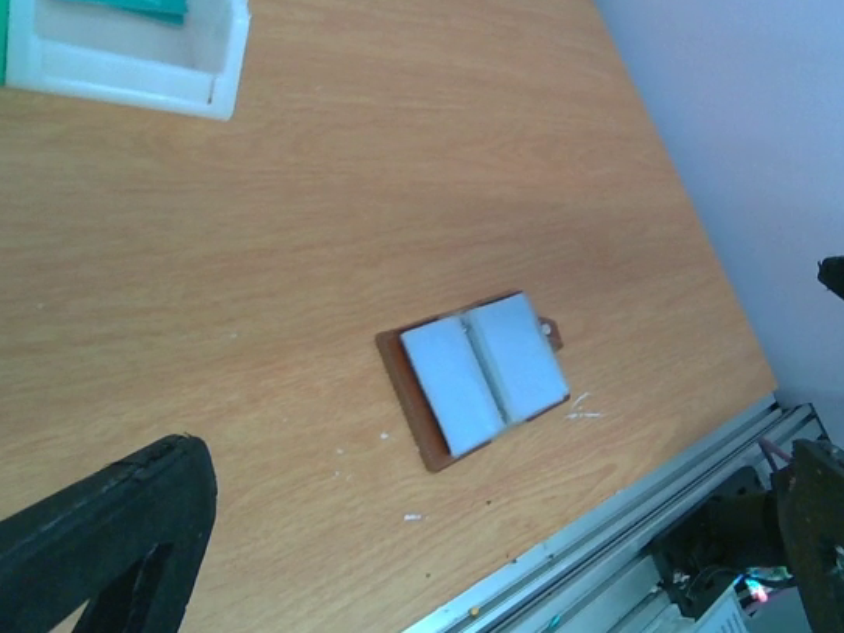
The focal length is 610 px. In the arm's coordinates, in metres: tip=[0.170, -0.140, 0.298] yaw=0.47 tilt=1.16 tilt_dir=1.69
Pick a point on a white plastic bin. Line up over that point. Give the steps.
White plastic bin: at (70, 48)
Spot straight below the gripper: (116, 583)
Error right in the image ≈ -0.116 m
Error up in the image ≈ 0.255 m
Image right, in the arm's axes = (cos(yaw), sin(yaw)) = (cos(0.47), sin(0.47)) = (0.892, 0.453)
Image up, in the arm's axes = (-sin(yaw), cos(yaw)) = (-0.453, 0.892)
Move = error right × image right + error up × image up = -0.116 × (0.892, 0.453) + 0.255 × (-0.453, 0.892) = (-0.219, 0.175) m
New position = tip + move = (0.170, -0.140) + (-0.219, 0.175) = (-0.049, 0.035) m
Length of the move = √((-0.219)² + 0.175²) = 0.280 m
Lined up before the move (within 0.02 m)? 0.280 ≥ 0.02, so no
